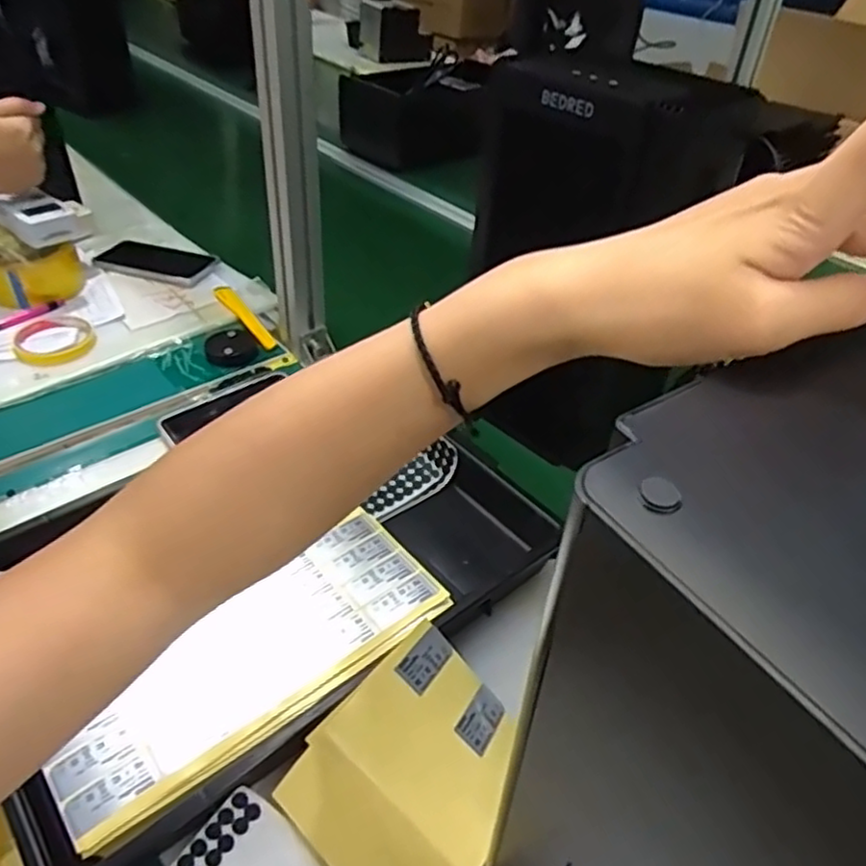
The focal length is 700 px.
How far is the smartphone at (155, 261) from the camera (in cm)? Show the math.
Edge pixels: (101, 253), (208, 273)
Real size across the view ≈ 15.7 cm
Size in pixels = √((208 − 101)² + (273 − 253)²) = 109 px
Distance = focal length × real size ÷ size in pixels = 700 × 15.7 ÷ 109 = 100.8 cm
